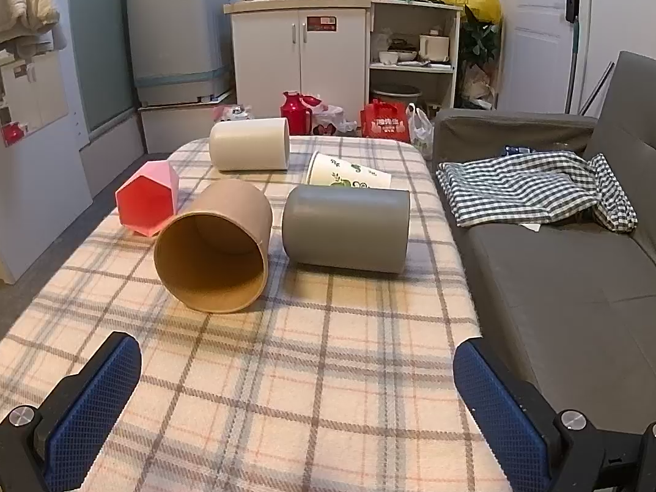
I need to know which of the grey sofa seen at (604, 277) and the plaid-covered table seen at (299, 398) is farther from the camera.
the grey sofa
I need to know which of the cream cup seen at (250, 143) and the white patterned cup seen at (348, 174) is farther from the camera.
the cream cup
I need to know which of the grey cup seen at (346, 229) and the brown paper cup seen at (216, 246) is farther from the camera.
the brown paper cup
I need to know which of the checked cloth and the pink hexagonal cup seen at (146, 197) is farther from the camera.
the checked cloth
Measure the brown paper cup seen at (216, 246) to the checked cloth seen at (537, 187), straight line.
80.2 centimetres
